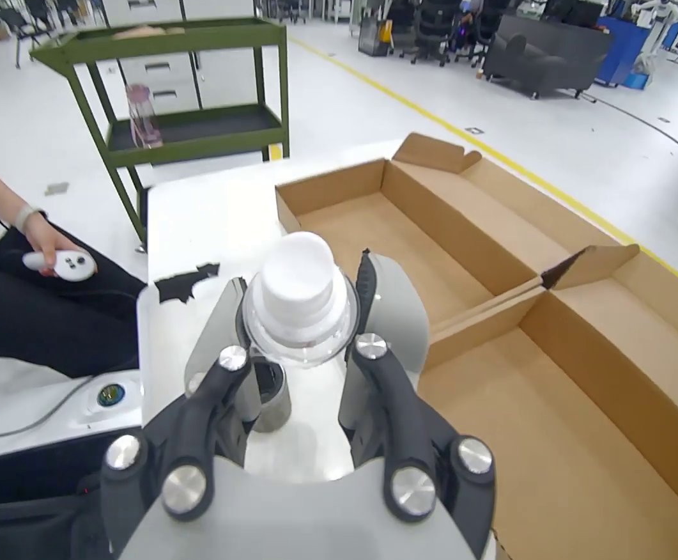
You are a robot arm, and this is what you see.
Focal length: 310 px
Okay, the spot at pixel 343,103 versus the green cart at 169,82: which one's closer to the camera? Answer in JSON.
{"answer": "green cart at 169,82"}
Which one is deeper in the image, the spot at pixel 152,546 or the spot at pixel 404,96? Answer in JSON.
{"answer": "spot at pixel 404,96"}
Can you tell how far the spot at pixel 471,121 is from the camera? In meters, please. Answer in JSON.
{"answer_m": 2.39}
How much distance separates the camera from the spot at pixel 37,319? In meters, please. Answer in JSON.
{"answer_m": 0.52}
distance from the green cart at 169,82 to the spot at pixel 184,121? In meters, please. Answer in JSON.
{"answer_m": 0.65}
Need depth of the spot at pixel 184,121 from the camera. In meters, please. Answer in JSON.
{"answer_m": 1.20}
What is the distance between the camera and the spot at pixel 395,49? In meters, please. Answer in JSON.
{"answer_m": 3.87}
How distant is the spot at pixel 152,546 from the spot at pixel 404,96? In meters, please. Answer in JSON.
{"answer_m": 3.26}
